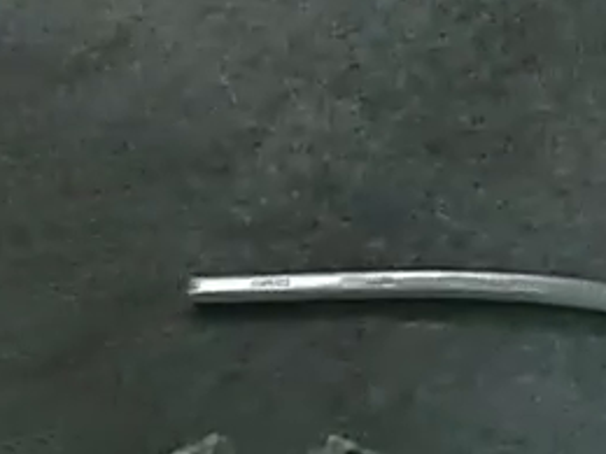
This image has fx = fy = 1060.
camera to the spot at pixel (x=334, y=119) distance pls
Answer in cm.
Maybe 17.4 cm.
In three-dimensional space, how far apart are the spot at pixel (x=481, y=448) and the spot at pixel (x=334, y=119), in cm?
5.8 cm or so.
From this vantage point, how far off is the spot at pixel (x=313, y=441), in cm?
I'd estimate 15.9 cm.
